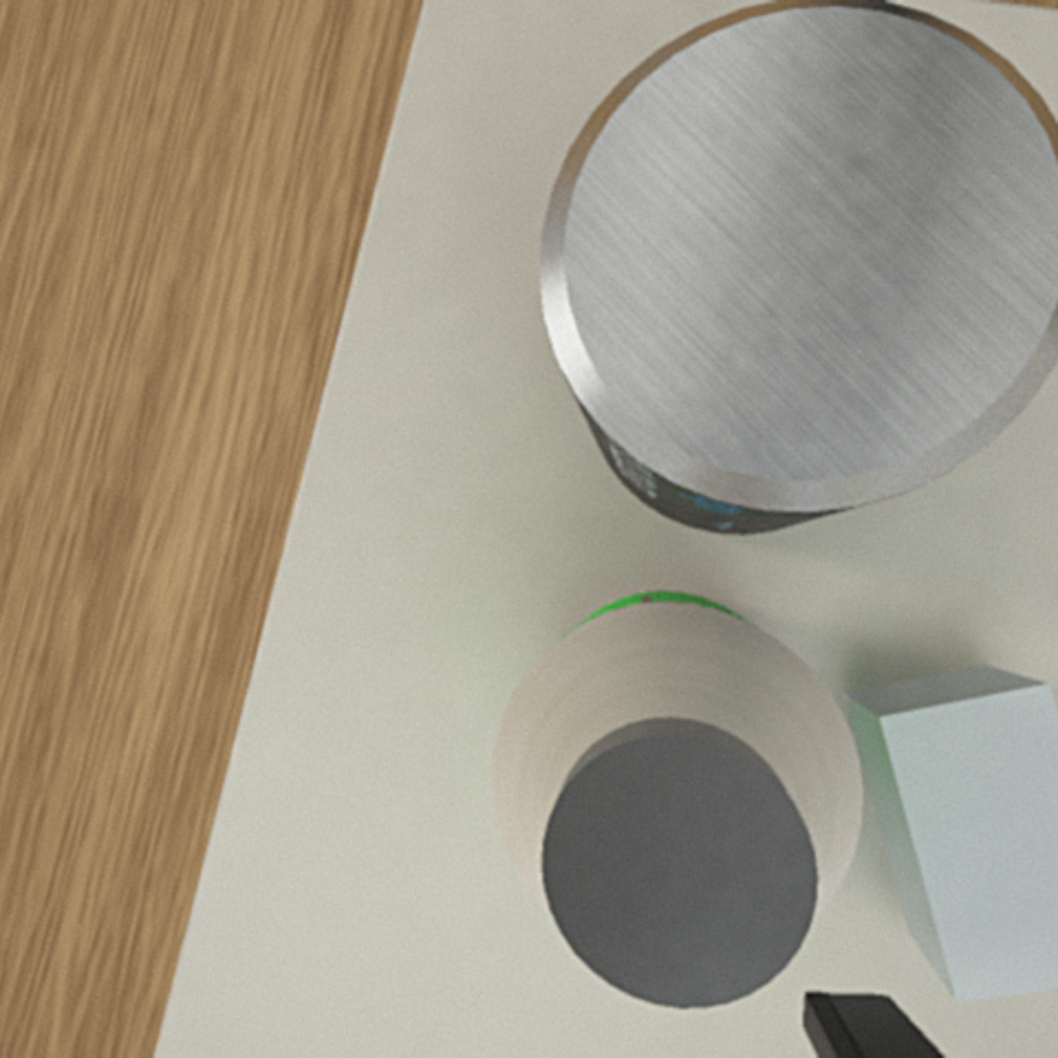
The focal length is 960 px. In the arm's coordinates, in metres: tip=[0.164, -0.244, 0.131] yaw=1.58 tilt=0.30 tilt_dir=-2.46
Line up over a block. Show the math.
Block: pixel (988, 834)
Spot straight below the gripper: (533, 764)
Error right in the image: about 0.095 m
Error up in the image: about -0.002 m
Image right, in the arm's axes = (cos(yaw), sin(yaw)) = (cos(1.58), sin(1.58)) = (-0.009, 1.000)
Image up, in the arm's axes = (-sin(yaw), cos(yaw)) = (-1.000, -0.009)
Move = error right * image right + error up * image up = 0.095 * (-0.009, 1.000) + (-0.002) * (-1.000, -0.009) = (0.001, 0.095) m
Target = tip + move = (0.164, -0.244) + (0.001, 0.095) = (0.165, -0.149) m
Length of the move = sqrt(0.001^2 + 0.095^2) = 0.095 m
Already lined up (within 0.02 m)? 0.095 >= 0.02, so no
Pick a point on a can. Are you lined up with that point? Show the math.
Can: pixel (810, 261)
Spot straight below the gripper: (533, 764)
Error right in the image: about 0.052 m
Error up in the image: about 0.094 m
Image right, in the arm's axes = (cos(yaw), sin(yaw)) = (cos(1.58), sin(1.58)) = (-0.009, 1.000)
Image up, in the arm's axes = (-sin(yaw), cos(yaw)) = (-1.000, -0.009)
Move = error right * image right + error up * image up = 0.052 * (-0.009, 1.000) + 0.094 * (-1.000, -0.009) = (-0.094, 0.051) m
Target = tip + move = (0.164, -0.244) + (-0.094, 0.051) = (0.070, -0.193) m
Length of the move = sqrt((-0.094)^2 + 0.051^2) = 0.107 m
Lined up (within 0.02 m)? 0.107 >= 0.02, so no
